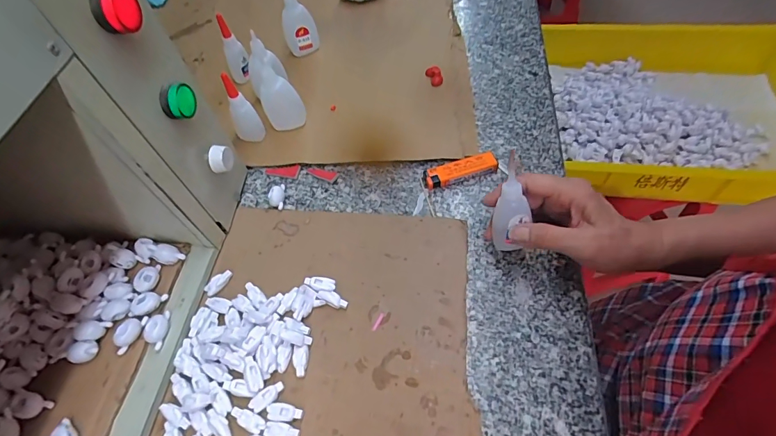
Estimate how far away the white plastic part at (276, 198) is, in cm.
43.9
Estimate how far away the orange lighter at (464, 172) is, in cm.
44.2
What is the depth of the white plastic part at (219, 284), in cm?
38.8
